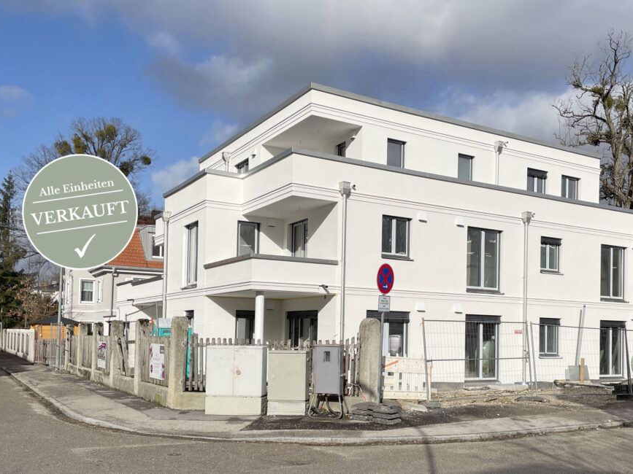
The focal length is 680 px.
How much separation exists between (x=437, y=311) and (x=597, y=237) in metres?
8.15

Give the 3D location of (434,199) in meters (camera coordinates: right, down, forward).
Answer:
(3.81, -1.21, 21.89)

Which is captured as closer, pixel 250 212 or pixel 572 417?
pixel 572 417

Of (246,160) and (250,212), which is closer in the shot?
(250,212)

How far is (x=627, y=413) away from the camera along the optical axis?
51.1 ft

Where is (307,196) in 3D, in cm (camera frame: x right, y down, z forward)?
(-25, -118, 1982)

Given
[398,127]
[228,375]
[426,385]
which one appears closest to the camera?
[228,375]

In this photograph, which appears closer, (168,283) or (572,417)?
(572,417)

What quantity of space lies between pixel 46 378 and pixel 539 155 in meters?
21.3

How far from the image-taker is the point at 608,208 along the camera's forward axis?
26.1 meters

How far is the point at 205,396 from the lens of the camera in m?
15.0

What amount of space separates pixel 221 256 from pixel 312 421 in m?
9.67

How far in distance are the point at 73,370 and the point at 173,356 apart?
1440cm

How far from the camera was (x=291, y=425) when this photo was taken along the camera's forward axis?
13.0m

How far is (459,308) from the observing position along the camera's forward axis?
22111mm

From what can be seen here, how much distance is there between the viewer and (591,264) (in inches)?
1001

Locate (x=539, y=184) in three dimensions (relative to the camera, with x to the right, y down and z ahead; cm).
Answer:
(928, -220, 2817)

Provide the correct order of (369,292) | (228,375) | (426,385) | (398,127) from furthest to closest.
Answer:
1. (398,127)
2. (369,292)
3. (426,385)
4. (228,375)

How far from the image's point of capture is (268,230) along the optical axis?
911 inches

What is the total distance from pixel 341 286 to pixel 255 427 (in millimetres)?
7608

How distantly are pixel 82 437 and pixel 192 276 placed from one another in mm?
11404

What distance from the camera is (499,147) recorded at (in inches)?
1044

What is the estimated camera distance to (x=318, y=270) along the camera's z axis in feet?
64.8
